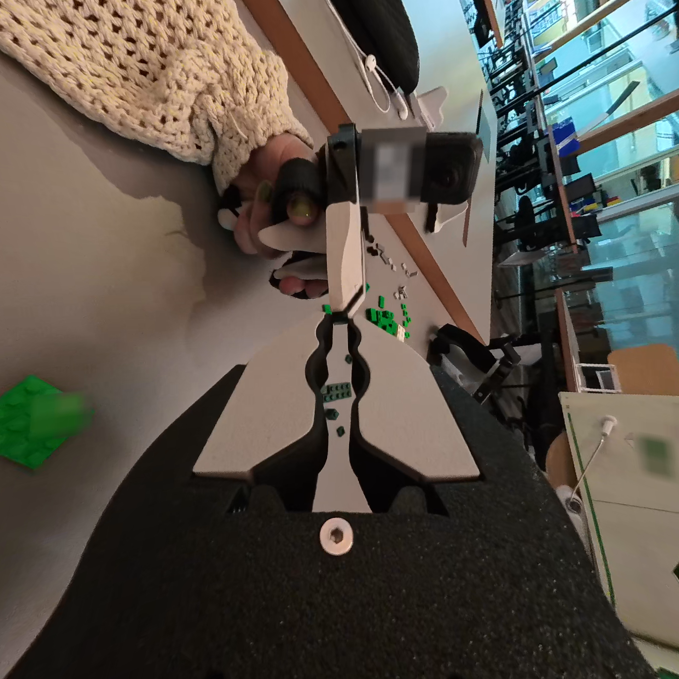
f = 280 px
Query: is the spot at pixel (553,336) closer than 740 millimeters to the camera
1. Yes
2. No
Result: 2
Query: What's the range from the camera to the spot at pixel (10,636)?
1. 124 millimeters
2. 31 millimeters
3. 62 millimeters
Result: 1
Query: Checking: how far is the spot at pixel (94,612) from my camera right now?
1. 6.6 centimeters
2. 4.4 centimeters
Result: 2
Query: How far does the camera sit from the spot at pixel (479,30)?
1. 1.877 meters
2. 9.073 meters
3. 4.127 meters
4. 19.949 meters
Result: 1
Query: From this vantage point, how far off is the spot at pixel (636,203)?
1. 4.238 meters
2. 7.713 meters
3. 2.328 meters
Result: 1
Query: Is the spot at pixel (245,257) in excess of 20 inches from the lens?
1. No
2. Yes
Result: 1
